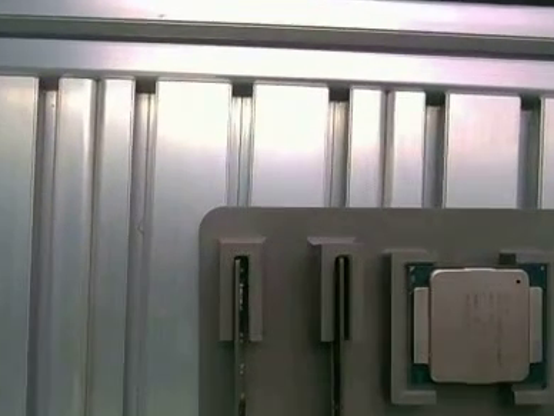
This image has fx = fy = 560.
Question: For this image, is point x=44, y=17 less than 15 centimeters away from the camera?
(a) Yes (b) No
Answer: (b)

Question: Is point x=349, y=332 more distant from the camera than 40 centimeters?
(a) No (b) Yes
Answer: (a)

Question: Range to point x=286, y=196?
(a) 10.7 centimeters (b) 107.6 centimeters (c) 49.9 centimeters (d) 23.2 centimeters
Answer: (d)

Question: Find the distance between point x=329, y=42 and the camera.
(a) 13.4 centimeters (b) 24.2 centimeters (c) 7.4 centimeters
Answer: (b)

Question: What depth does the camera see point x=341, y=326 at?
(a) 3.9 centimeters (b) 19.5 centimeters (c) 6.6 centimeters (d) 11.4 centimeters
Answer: (b)

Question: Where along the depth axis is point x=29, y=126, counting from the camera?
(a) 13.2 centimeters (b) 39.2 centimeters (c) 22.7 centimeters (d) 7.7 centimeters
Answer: (c)

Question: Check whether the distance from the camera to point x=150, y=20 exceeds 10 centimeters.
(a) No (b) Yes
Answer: (b)

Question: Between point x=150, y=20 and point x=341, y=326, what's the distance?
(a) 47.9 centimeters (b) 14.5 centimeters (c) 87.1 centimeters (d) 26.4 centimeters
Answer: (b)

